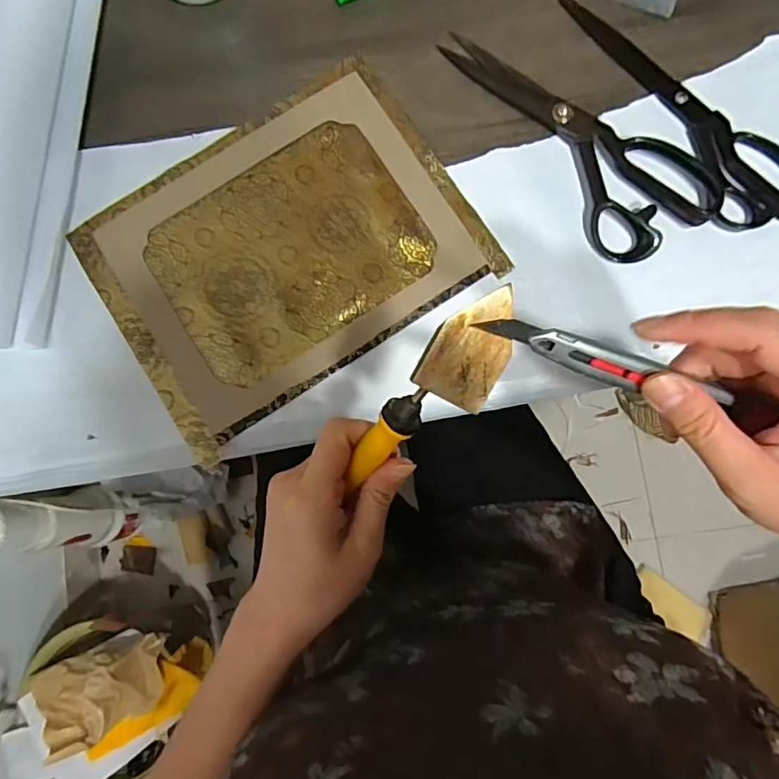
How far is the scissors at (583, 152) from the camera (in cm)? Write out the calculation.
Opposite edges: (456, 34), (635, 263)
Physical size across the view ≈ 22.5 cm
Apparent size = √((635 − 456)² + (263 − 34)²) = 291 px
Focal length ≈ 550 px
Depth = focal length × physical size / apparent size = 550 × 22.5 / 291 = 42.5 cm
